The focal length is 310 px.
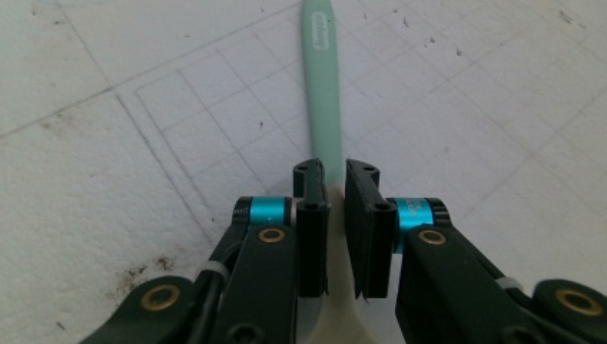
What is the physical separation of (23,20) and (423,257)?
19.0 centimetres

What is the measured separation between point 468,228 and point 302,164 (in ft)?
0.23

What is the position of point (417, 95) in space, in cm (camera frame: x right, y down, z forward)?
(5.1, -3.4, 13.9)

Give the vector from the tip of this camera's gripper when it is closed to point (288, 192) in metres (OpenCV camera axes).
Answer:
(-0.015, 0.000, 0.002)

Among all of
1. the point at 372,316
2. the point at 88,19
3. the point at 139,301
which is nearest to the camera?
the point at 139,301

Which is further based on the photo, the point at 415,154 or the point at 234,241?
the point at 415,154

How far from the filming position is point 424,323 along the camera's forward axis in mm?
61

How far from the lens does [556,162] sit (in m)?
0.13

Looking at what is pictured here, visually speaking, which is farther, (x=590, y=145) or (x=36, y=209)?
(x=590, y=145)

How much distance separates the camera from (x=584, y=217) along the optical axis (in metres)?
0.12

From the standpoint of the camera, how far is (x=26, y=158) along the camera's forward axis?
0.11 metres

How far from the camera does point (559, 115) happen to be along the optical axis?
0.14 metres

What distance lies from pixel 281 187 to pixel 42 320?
8.3cm

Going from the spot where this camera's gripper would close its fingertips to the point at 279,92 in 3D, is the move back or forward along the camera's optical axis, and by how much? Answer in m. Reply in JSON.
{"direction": "forward", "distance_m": 0.021}

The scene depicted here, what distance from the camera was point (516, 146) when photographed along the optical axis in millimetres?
132

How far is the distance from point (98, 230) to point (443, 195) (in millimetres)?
125

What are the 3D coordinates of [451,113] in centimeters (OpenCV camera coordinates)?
(6.5, -2.6, 13.6)

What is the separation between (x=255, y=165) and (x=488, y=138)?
0.326 ft

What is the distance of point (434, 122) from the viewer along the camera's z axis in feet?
0.44

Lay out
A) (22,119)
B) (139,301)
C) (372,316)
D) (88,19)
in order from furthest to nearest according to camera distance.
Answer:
1. (88,19)
2. (22,119)
3. (372,316)
4. (139,301)

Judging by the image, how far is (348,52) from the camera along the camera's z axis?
14.7 cm

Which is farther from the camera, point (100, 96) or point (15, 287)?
point (100, 96)

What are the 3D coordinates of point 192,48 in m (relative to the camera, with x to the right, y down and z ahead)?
(-0.051, -0.057, 0.141)

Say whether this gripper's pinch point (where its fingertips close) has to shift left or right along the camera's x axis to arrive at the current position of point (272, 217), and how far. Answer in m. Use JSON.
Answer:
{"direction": "left", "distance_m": 0.017}

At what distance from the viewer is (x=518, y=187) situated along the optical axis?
12.4cm

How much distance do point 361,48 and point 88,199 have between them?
13.1 cm

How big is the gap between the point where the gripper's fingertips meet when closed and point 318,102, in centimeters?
4.1
